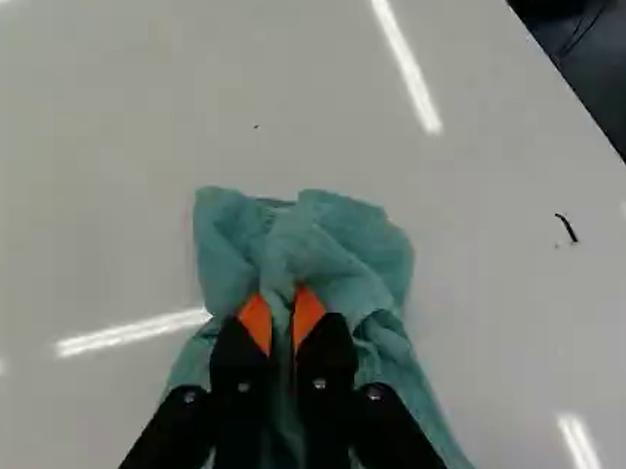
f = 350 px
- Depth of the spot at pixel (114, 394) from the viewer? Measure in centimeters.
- Estimated at 19.8 centimeters.
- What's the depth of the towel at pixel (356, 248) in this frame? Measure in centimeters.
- It's 20.0 centimeters away.
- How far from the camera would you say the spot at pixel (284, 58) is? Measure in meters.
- It's about 0.286 meters away.
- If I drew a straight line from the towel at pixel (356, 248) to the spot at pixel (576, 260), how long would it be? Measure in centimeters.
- Roughly 13.2 centimeters in a straight line.
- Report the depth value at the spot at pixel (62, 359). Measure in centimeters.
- I'd say 20.6 centimeters.
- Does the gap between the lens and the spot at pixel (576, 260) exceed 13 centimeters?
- yes
